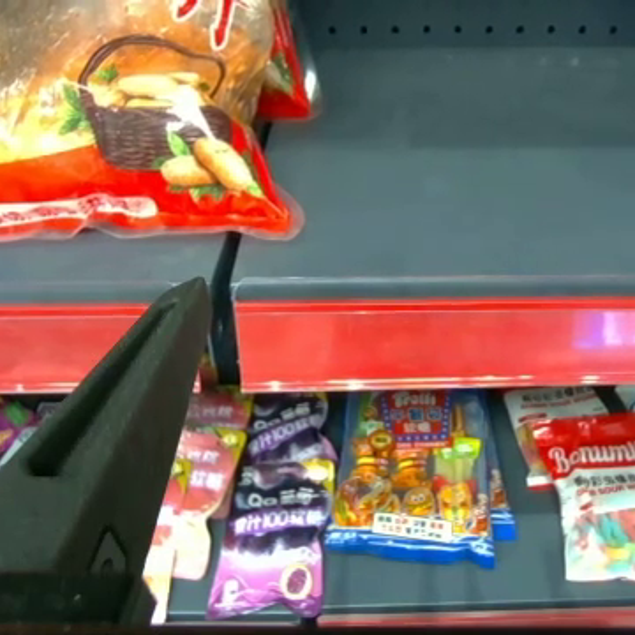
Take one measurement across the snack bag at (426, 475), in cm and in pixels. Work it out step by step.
Actual size ≈ 12.9 cm
Edge pixels: (341, 467), (488, 481)
Size in pixels = √((488 - 341)² + (481 - 467)²) = 148 px
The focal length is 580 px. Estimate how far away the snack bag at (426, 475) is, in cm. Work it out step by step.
Depth = focal length × actual size / size in pixels = 580 × 12.9 / 148 = 50.6 cm
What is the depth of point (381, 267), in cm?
23.3
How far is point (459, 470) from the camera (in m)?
0.504
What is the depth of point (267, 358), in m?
0.228
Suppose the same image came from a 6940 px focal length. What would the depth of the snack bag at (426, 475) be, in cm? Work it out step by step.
Depth = focal length × actual size / size in pixels = 6940 × 12.9 / 148 = 604.9 cm
